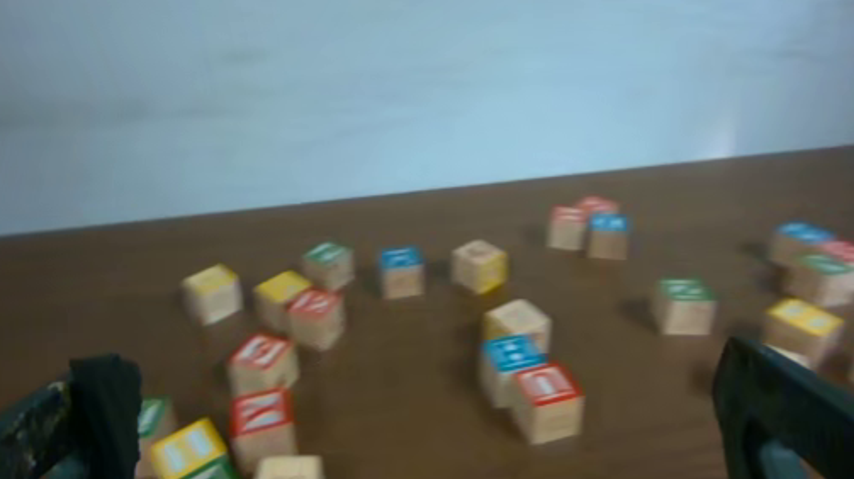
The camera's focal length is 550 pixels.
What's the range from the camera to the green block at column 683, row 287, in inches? 16.1 inches
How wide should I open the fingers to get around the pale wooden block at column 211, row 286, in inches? 1.9 inches
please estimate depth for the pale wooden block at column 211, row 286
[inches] 17.1 inches
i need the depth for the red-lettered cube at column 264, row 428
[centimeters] 30.2 centimeters
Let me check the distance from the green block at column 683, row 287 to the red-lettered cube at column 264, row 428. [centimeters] 30.9 centimeters
